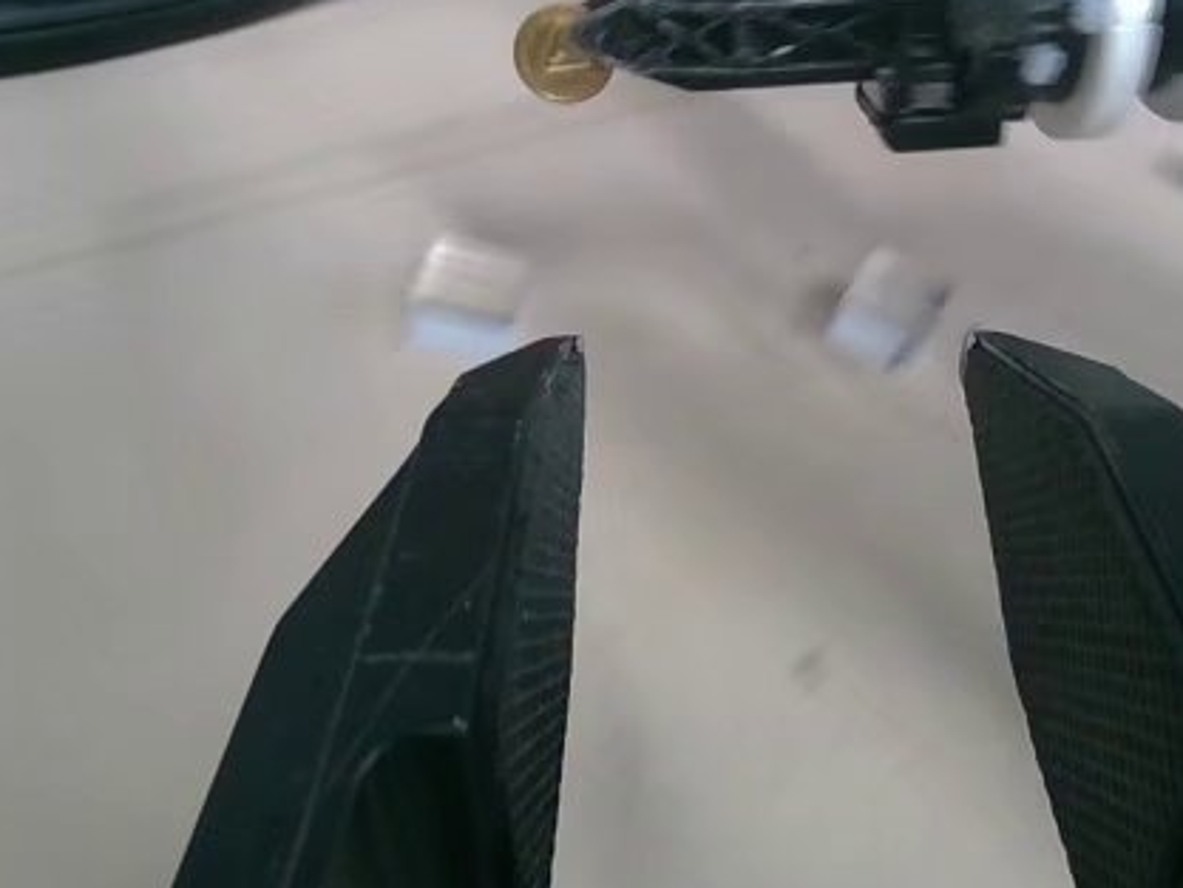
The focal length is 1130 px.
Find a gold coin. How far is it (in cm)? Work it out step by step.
Position in the image: (565, 55)
Opposite edges: (536, 9), (580, 101)
Size in the image = √((580 − 536)² + (101 − 9)²) = 102 px
True size ≈ 2.4 cm
Distance = focal length × true size / size in the image = 1130 × 2.4 / 102 = 26.6 cm
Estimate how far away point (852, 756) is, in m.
0.248
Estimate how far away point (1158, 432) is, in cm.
7.5
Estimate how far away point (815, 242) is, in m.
0.381
